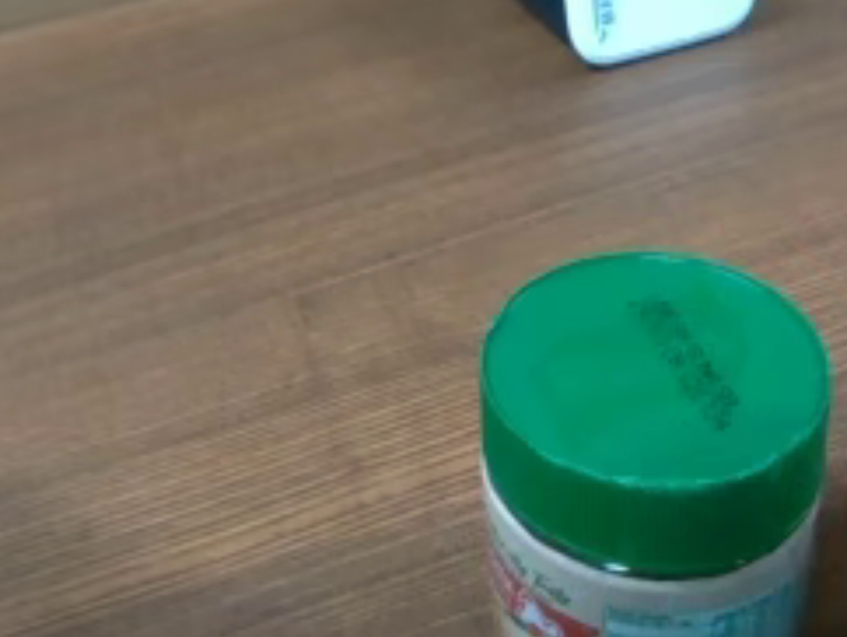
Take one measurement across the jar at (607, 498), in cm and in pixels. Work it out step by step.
True span ≈ 5.9 cm
Endpoints: (488, 498), (817, 498)
Apparent span = 817 - 488 = 329 px
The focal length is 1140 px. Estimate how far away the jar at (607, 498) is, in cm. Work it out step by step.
Distance = focal length * true span / apparent span = 1140 * 5.9 / 329 = 20.4 cm
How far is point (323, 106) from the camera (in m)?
0.485
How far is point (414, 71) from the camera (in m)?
0.498
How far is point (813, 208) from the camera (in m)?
0.381
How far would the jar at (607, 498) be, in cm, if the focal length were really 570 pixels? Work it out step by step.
Distance = focal length * true span / apparent span = 570 * 5.9 / 329 = 10.2 cm
